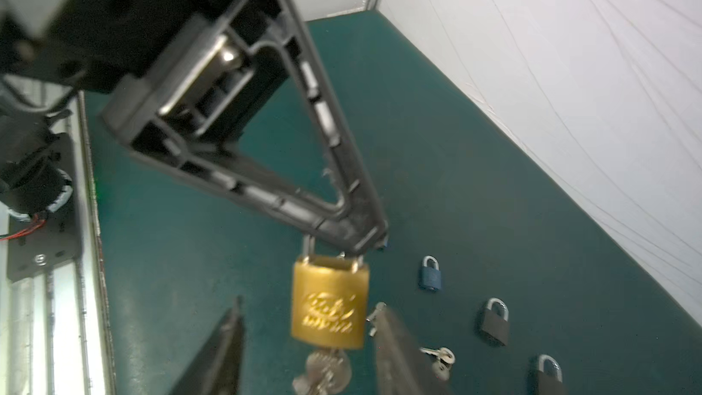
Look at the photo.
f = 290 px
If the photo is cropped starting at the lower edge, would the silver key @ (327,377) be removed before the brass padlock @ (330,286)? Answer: yes
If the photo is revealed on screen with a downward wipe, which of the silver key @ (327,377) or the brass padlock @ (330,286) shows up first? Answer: the brass padlock
